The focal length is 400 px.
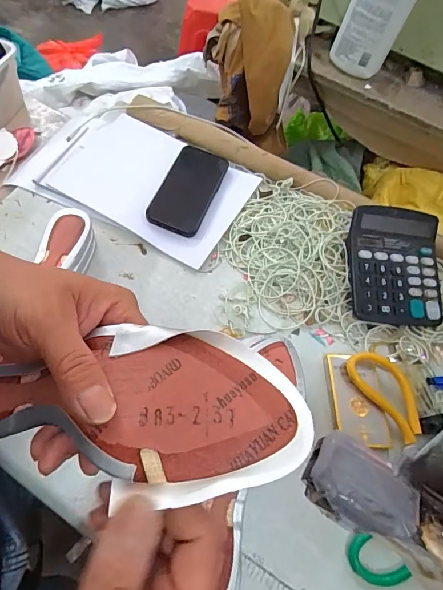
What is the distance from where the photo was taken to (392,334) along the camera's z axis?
1.645 ft

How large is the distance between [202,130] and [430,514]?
55.2 cm

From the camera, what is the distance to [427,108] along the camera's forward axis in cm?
85.4

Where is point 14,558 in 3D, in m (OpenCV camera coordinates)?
(-0.214, 0.270, 0.407)

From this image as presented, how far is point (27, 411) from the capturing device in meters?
0.255

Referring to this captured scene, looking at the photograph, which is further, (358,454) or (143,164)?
(143,164)

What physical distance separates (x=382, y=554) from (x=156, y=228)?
0.433 metres

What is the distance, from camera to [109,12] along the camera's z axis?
2214mm

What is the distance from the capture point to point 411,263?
0.514 metres

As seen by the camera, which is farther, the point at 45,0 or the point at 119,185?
the point at 45,0

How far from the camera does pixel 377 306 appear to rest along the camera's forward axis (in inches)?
19.19

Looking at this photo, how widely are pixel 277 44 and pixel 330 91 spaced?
15.3 centimetres

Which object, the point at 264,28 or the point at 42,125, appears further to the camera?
the point at 264,28

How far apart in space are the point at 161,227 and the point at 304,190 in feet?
0.702

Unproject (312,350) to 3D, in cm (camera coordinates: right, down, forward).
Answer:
(10.7, 6.5, 48.7)

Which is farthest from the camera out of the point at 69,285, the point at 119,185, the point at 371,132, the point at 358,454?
the point at 371,132

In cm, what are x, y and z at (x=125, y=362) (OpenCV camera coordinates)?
(-5.5, 3.8, 22.5)

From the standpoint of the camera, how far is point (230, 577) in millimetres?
344

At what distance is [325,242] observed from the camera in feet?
1.731

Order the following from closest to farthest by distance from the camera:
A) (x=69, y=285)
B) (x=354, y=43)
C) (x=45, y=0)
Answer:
(x=69, y=285), (x=354, y=43), (x=45, y=0)

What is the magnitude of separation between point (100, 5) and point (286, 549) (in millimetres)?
2728

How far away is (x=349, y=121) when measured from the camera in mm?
937

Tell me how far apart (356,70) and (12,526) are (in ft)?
3.260
